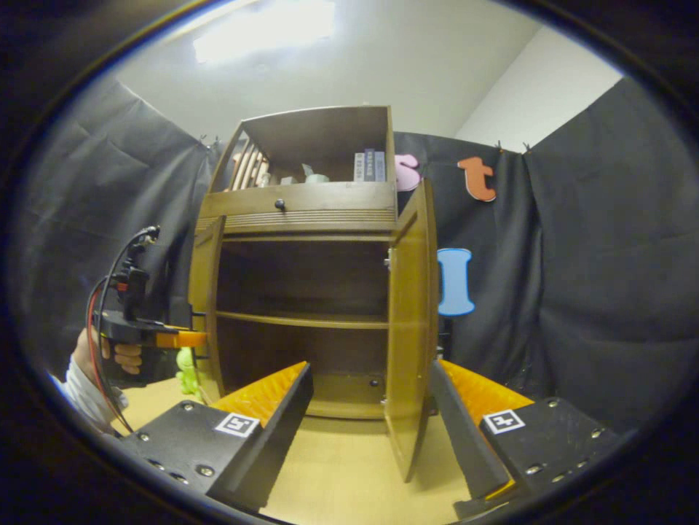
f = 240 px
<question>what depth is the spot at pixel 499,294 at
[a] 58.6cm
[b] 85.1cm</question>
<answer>[b] 85.1cm</answer>
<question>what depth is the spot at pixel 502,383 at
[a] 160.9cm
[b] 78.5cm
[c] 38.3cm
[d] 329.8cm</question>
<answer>[b] 78.5cm</answer>
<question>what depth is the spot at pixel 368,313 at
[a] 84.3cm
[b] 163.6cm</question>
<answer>[a] 84.3cm</answer>
